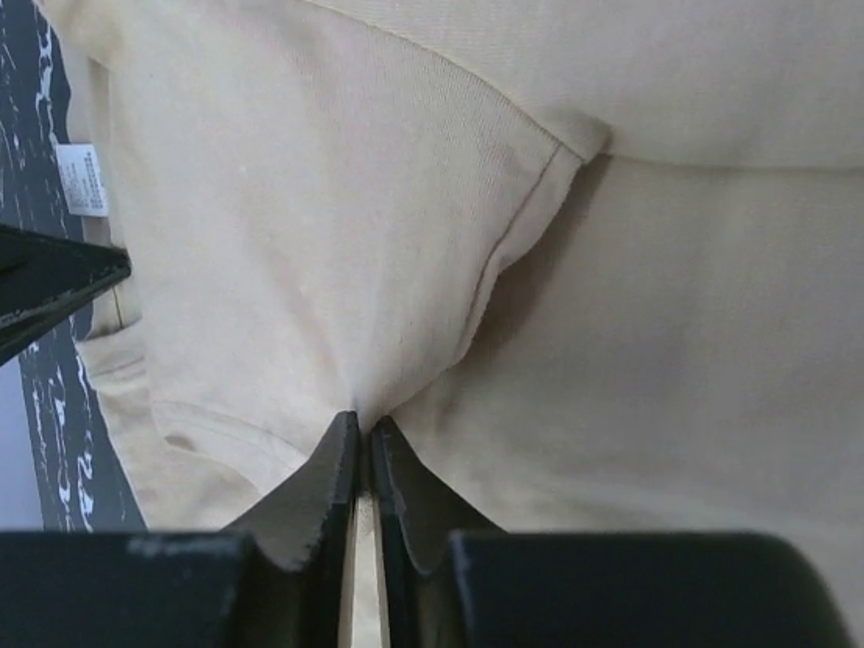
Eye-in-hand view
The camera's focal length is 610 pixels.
<question>Relative to my fingertips, how far to the side is the white label @ (75, 160)? (Unit: centimetres) Return JSON. Positive means left.</question>
<answer>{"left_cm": 13.4}</answer>
<question>Quick one: lateral offset from the jaws to the tan cloth @ (336, 145)? (Unit: centimetres) Return JSON. Count left as positive.</question>
<answer>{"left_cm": 0.7}</answer>
<question>How far forward, along the gripper's axis, is the white label @ (75, 160) from the tips of the jaws? (Unit: centimetres) Return JSON.</question>
<answer>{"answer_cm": 16.6}</answer>
<question>How far should I advance the hand so its fingertips are level with the tan cloth @ (336, 145)? (Unit: centimetres) Return JSON.</question>
<answer>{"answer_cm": 6.2}</answer>
